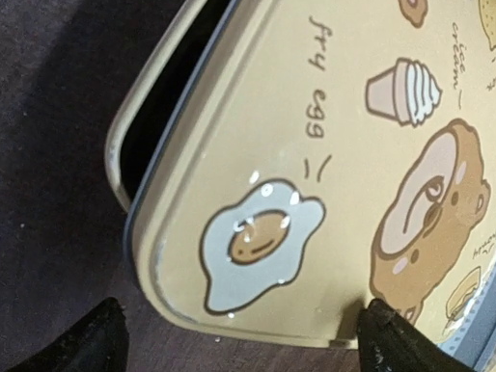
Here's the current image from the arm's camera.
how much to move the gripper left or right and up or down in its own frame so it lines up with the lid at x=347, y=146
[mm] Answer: 26 mm to the right / 55 mm up
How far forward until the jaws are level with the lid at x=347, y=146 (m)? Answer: 0.010 m
